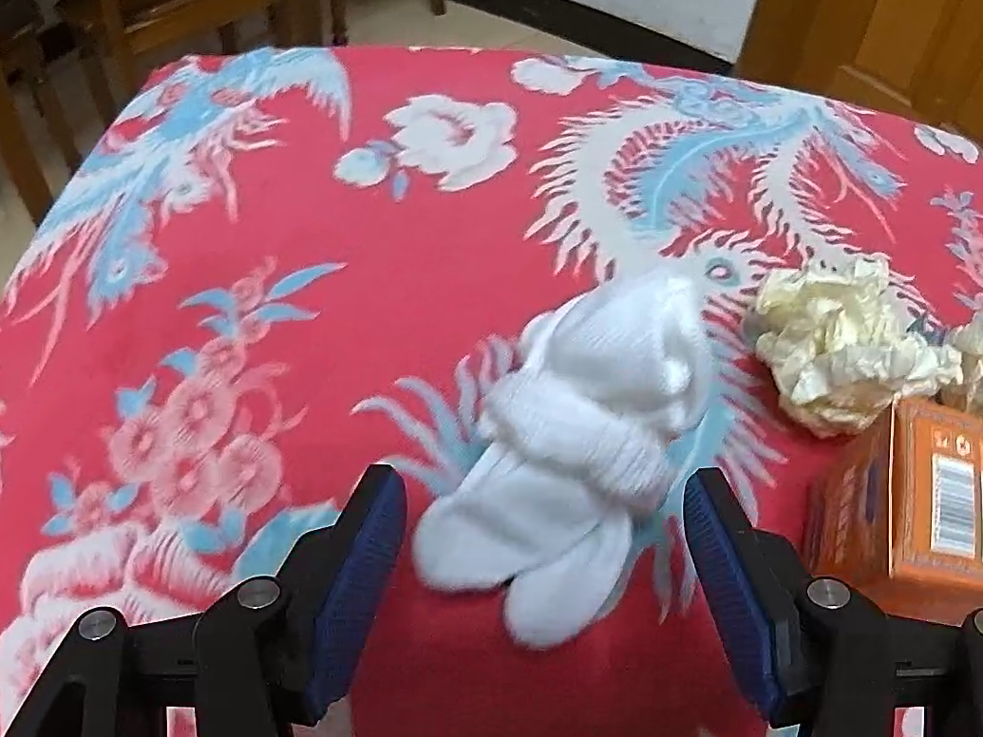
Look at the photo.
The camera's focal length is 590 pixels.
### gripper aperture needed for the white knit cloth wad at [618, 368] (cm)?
Roughly 4.5 cm

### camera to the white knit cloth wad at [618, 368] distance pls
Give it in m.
Roughly 0.113 m

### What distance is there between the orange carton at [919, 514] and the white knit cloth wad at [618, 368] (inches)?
Roughly 2.8 in

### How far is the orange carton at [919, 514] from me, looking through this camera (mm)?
Roughly 100 mm

